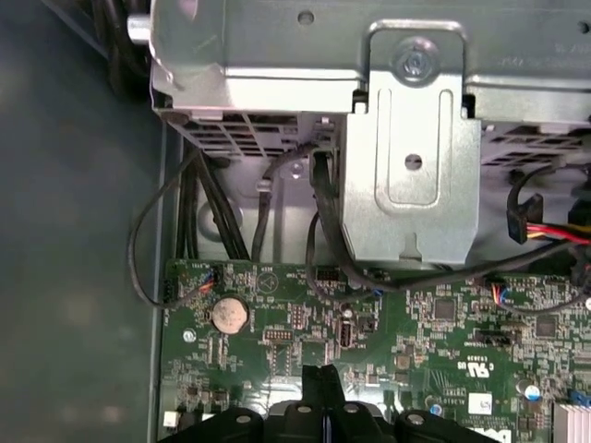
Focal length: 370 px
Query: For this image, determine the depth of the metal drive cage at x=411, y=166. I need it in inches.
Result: 5.1 inches
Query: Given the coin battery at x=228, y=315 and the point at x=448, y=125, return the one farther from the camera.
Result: the coin battery at x=228, y=315
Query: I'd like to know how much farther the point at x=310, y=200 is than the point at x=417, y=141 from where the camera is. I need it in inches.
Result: 3.8 inches
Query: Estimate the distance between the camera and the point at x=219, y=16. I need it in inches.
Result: 4.9 inches
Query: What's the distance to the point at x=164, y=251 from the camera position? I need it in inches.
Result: 8.5 inches
